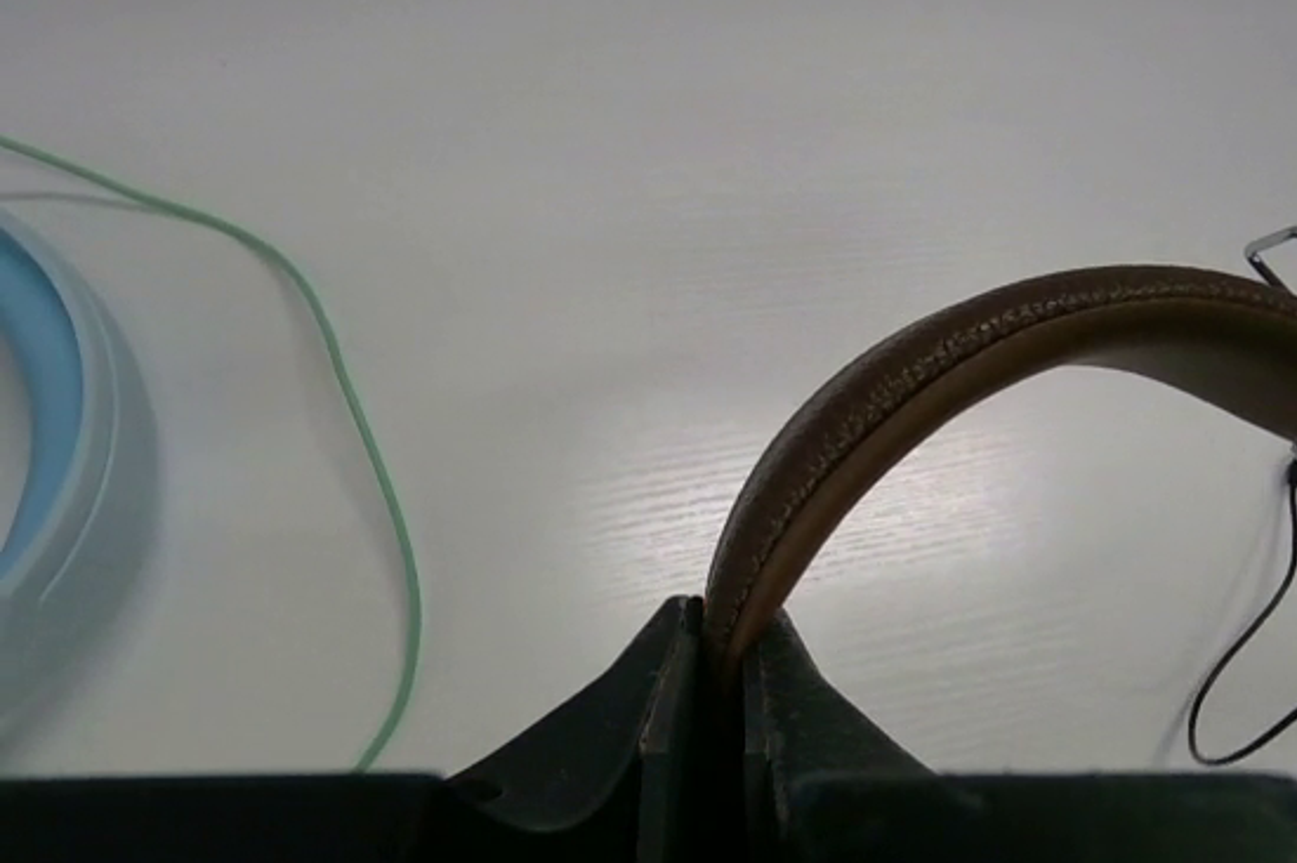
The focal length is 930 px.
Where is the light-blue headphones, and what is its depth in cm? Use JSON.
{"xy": [76, 545], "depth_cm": 25.3}
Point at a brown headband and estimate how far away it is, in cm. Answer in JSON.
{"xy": [1234, 340], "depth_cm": 13.5}
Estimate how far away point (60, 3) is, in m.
0.364
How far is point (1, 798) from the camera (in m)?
0.034
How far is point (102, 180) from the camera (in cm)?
34.1
